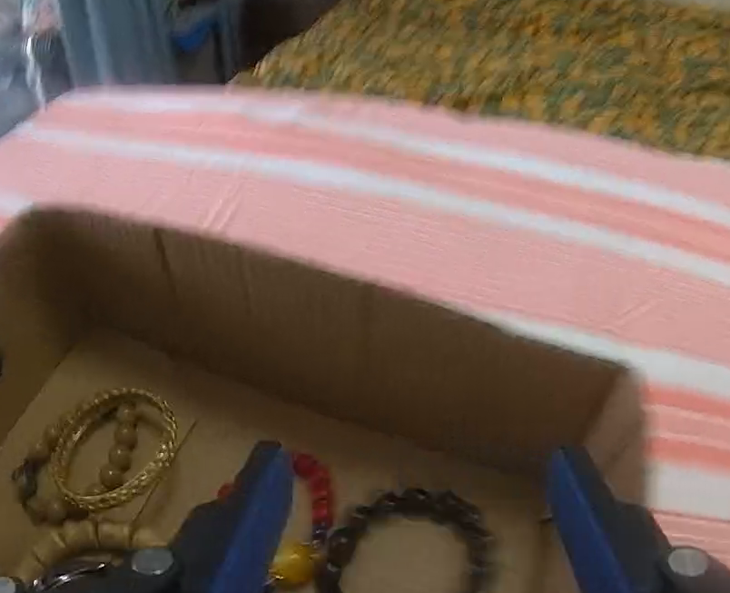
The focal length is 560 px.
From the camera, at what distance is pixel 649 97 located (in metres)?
1.285

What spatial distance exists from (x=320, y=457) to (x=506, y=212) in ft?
0.763

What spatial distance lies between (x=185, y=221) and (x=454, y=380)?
10.27 inches

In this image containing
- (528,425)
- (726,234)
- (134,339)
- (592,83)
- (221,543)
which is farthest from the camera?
(592,83)

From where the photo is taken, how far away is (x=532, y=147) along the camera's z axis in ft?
1.513

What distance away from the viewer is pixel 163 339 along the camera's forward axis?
28.1 cm

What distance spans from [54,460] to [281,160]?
29.5cm

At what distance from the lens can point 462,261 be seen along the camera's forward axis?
1.159 ft

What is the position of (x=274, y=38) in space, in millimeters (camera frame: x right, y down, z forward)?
(-390, -1057, 2107)

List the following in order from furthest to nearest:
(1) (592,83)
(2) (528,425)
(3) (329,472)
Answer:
(1) (592,83) → (3) (329,472) → (2) (528,425)

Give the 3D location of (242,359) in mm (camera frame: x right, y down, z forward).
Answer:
(-58, 29, 260)

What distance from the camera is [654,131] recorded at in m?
1.150

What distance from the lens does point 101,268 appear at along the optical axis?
259 mm

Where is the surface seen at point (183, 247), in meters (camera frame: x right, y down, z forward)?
(-0.075, -0.020, 0.223)

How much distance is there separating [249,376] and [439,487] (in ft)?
0.345

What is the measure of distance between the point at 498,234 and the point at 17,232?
30.0 cm

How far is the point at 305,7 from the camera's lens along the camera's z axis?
1.992 metres

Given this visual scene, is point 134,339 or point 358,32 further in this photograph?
point 358,32

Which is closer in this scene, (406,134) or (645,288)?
(645,288)

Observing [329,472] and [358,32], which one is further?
[358,32]

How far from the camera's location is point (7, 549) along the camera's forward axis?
208 millimetres

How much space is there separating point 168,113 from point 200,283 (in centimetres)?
36.2

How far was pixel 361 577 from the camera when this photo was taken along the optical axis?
20.8 centimetres
